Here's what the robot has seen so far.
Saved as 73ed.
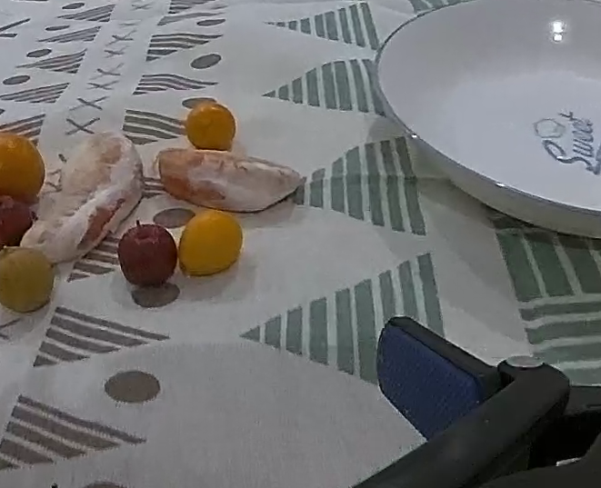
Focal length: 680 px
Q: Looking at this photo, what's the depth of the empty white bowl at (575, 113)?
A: about 334 mm
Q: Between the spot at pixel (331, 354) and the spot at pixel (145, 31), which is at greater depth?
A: the spot at pixel (145, 31)
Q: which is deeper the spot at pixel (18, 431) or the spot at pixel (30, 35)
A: the spot at pixel (30, 35)
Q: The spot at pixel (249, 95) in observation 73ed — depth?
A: about 367 mm
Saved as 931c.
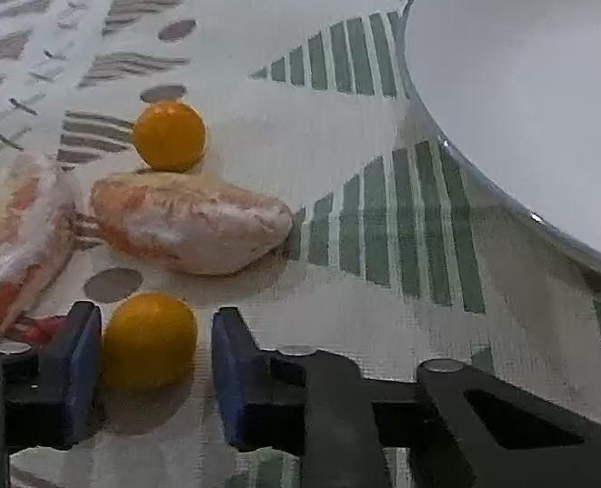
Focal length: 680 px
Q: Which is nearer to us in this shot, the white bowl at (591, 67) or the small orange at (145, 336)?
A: the small orange
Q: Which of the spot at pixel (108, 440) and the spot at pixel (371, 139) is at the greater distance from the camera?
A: the spot at pixel (371, 139)
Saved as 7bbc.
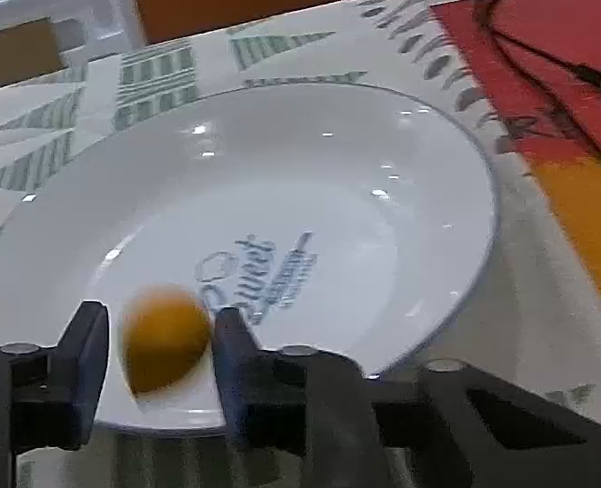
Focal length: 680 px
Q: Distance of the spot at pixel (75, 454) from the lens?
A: about 224 mm
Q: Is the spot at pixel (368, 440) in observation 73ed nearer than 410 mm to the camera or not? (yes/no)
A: yes
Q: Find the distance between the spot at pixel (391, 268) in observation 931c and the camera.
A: about 188 mm
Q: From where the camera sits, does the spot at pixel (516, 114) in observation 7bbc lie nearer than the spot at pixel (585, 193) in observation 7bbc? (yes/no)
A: no
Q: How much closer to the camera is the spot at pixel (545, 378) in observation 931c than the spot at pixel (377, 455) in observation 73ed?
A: 43 mm
